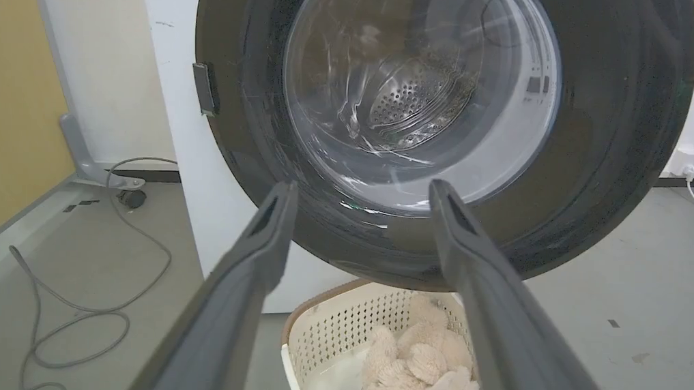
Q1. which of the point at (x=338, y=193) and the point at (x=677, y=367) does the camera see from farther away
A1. The point at (x=677, y=367)

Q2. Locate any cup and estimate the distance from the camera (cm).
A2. I don't see any cup in this image.

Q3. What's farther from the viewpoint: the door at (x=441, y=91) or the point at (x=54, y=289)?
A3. The point at (x=54, y=289)

